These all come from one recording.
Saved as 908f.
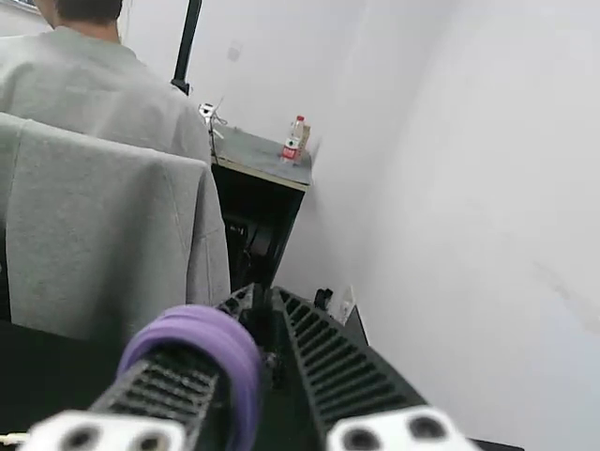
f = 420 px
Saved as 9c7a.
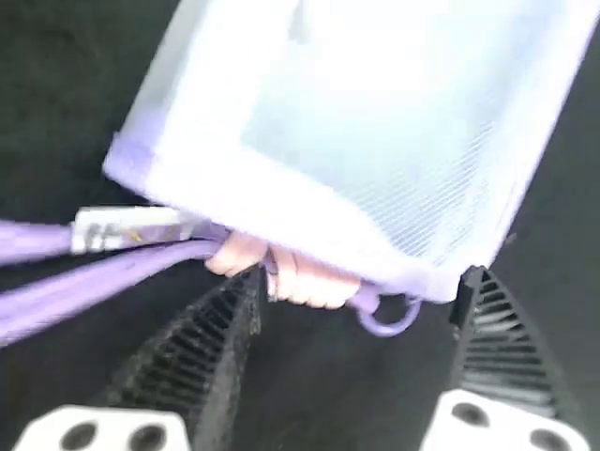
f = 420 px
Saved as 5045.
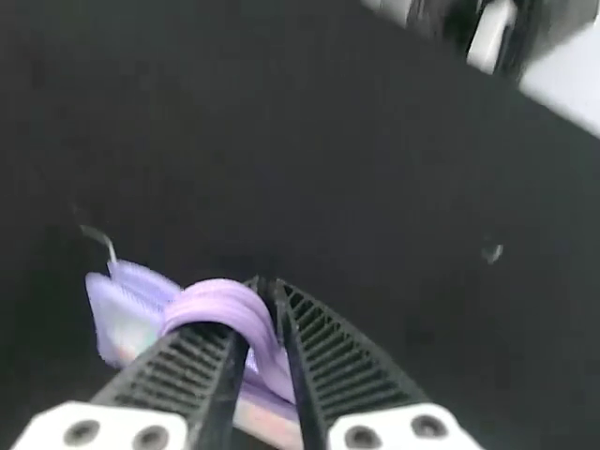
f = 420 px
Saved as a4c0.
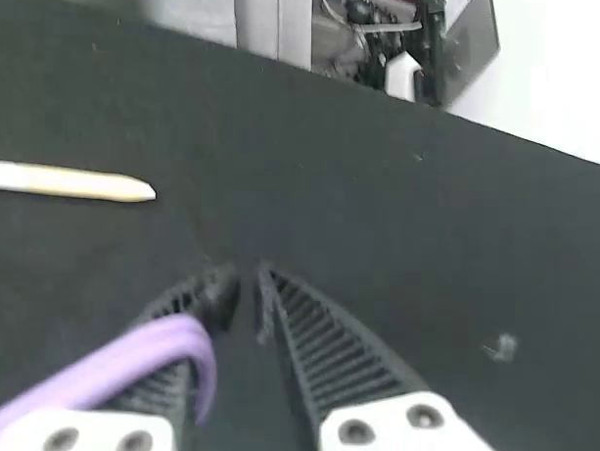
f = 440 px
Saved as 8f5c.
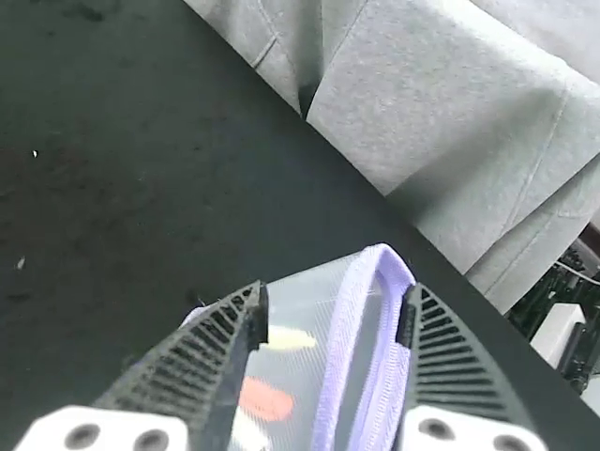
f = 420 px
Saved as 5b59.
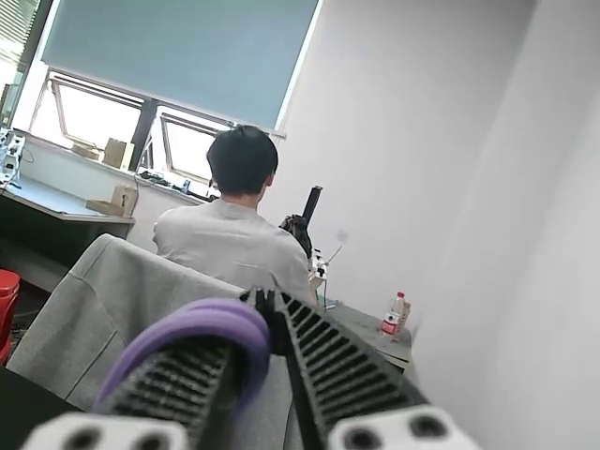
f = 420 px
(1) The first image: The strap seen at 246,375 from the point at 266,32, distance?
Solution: 2.123 m
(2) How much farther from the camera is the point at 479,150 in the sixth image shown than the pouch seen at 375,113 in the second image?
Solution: 2.058 m
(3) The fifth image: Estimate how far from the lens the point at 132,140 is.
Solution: 0.442 m
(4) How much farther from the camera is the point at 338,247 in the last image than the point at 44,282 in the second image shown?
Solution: 2.242 m
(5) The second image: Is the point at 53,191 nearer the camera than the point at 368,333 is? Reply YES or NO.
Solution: YES
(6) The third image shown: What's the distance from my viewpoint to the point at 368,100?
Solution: 0.342 m
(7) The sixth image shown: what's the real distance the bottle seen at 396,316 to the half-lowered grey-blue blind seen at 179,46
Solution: 2.136 m
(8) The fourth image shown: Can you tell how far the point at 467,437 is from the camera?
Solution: 0.075 m
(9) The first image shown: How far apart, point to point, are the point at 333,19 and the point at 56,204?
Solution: 1.724 m
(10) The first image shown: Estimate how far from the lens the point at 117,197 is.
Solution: 0.610 m
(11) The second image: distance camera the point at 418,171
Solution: 0.185 m
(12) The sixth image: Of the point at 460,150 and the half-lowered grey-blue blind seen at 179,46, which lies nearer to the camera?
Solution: the point at 460,150
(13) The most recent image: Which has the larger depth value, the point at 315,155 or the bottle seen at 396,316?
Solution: the point at 315,155
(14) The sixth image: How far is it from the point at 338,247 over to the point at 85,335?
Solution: 1.741 m
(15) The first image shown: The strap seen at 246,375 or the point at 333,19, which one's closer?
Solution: the strap seen at 246,375
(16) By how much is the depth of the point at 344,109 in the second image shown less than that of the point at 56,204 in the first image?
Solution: 0.421 m
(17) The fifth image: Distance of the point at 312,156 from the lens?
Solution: 0.503 m
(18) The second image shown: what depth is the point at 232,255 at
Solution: 0.155 m
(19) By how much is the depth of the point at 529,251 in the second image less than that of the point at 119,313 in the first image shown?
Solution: 0.443 m
